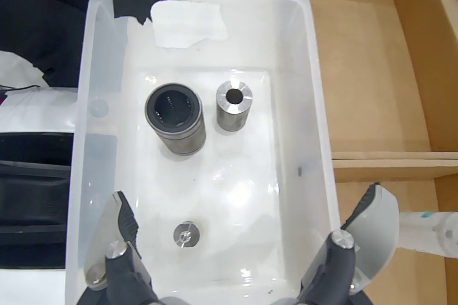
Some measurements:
1. Any idea how far the steel bushing @ (232, 108) is from the small stud @ (187, 235)? (Unit: centimeters) Return JSON.
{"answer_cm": 13}
2. Does a 5 cm opening suffice to grasp the small stud across its width? Return JSON.
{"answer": true}
